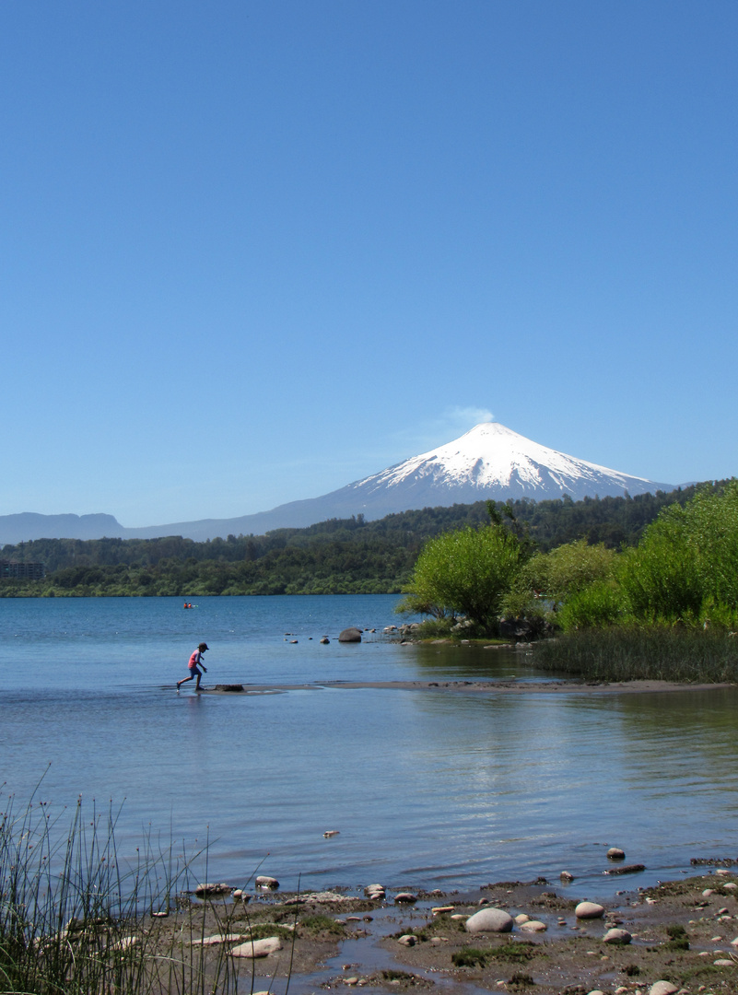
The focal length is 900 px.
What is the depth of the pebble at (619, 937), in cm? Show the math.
Edge pixels: (604, 935), (632, 939)
Physical size ≈ 25.7 cm
Size in the image = √((632 − 604)² + (939 − 935)²) = 28 px
Distance = focal length × physical size ÷ size in the image = 900 × 25.7 ÷ 28 = 826.1 cm
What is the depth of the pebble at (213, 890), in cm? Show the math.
Edge pixels: (194, 891), (232, 888)
Physical size ≈ 43.4 cm
Size in the image = √((232 − 194)² + (891 − 888)²) = 38 px
Distance = focal length × physical size ÷ size in the image = 900 × 43.4 ÷ 38 = 1027.9 cm
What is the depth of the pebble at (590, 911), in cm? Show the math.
Edge pixels: (574, 911), (605, 911)
Physical size ≈ 30.7 cm
Size in the image = 605 − 574 = 31 px
Distance = focal length × physical size ÷ size in the image = 900 × 30.7 ÷ 31 = 891.3 cm
